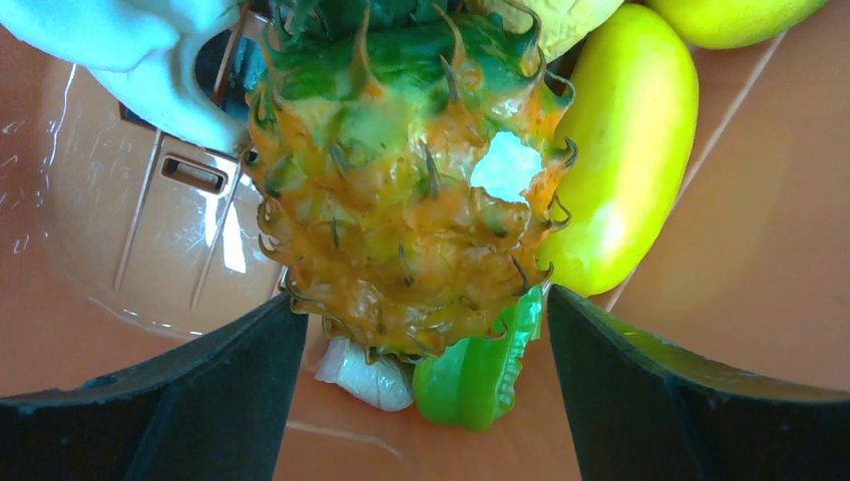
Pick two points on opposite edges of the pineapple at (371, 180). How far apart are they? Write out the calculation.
Real size ≈ 7.5 cm
Edge pixels: (253, 180), (559, 180)
Size in the image = 559 - 253 = 306 px
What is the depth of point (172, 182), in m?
0.183
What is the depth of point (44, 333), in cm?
16.6
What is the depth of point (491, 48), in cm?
9.4
